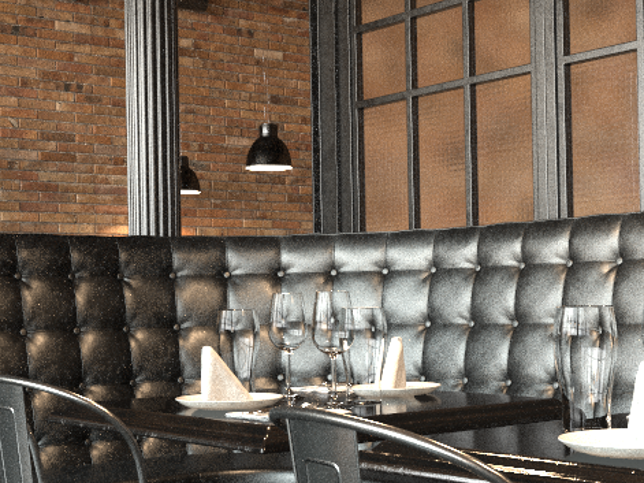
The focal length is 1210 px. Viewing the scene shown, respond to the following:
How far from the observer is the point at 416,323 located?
151 inches

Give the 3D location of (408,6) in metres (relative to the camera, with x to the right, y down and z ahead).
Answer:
(0.33, -0.89, 4.65)

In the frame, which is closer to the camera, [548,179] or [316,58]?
[548,179]

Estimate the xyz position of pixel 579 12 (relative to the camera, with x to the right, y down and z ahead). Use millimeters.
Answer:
(846, -750, 4012)

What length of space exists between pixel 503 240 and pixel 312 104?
5.42 ft

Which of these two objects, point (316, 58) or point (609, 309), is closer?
point (609, 309)

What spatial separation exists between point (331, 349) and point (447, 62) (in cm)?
222

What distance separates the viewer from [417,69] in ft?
15.2

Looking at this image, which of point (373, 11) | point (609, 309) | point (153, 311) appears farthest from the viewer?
point (373, 11)

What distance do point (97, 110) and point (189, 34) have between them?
3.36 feet

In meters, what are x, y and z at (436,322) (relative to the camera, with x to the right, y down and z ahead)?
(0.36, 0.25, 3.79)

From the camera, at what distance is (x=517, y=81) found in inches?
166

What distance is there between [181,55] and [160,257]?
5.57 meters

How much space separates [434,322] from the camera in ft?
12.5

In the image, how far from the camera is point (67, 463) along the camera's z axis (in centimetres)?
363

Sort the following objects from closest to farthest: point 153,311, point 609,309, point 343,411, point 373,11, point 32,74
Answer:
1. point 609,309
2. point 343,411
3. point 153,311
4. point 373,11
5. point 32,74

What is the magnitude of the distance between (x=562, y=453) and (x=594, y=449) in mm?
75

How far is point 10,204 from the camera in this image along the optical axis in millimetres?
8420

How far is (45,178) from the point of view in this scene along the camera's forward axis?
8607 millimetres

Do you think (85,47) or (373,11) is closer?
(373,11)

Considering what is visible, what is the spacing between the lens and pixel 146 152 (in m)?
4.54

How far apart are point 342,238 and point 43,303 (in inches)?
39.2

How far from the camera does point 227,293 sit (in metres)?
4.03
